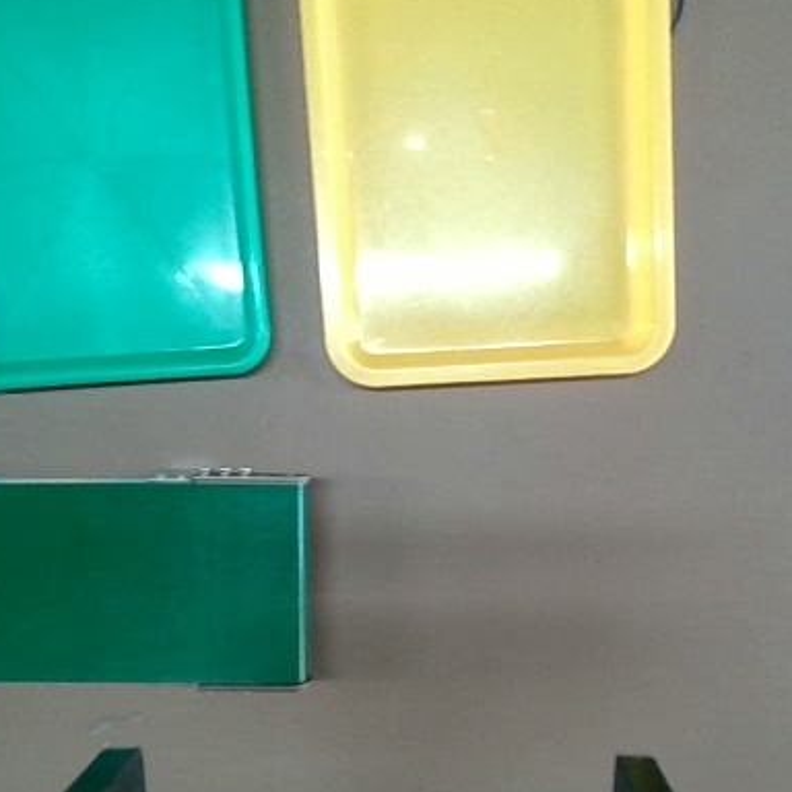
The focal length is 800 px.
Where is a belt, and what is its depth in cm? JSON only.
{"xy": [25, 584], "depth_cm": 57.1}
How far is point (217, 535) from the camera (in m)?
0.572
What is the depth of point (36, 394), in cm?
62.1
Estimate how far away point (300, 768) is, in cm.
66.9
